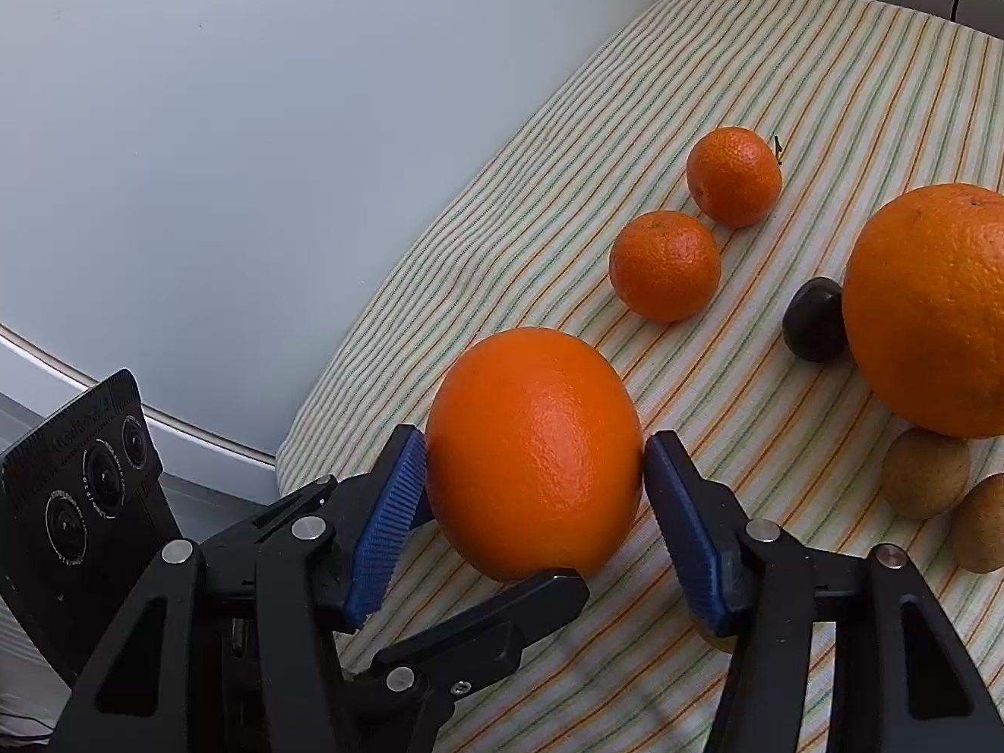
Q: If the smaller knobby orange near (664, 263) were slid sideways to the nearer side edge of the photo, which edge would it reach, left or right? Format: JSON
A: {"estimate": "right"}
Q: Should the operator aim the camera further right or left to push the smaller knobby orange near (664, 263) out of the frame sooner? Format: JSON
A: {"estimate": "left"}
